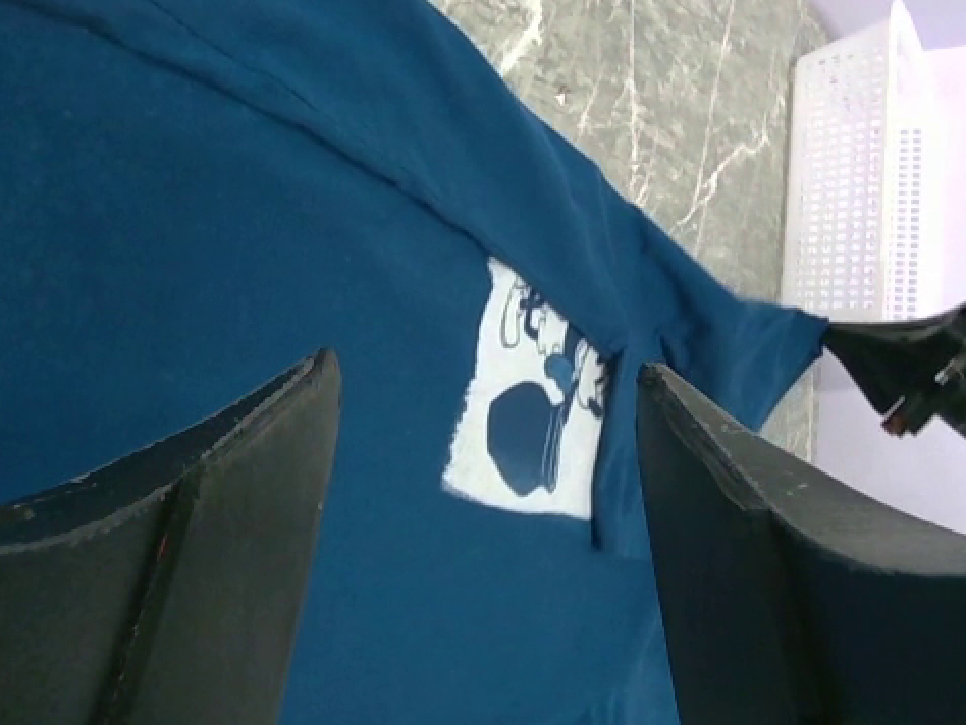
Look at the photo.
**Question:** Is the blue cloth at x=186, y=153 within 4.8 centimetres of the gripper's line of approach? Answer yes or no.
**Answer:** No.

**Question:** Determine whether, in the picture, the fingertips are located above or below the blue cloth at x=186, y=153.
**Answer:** Below.

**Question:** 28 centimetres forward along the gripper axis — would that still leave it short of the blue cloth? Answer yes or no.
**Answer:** No.

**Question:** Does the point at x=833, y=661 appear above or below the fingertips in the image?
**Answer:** Below.

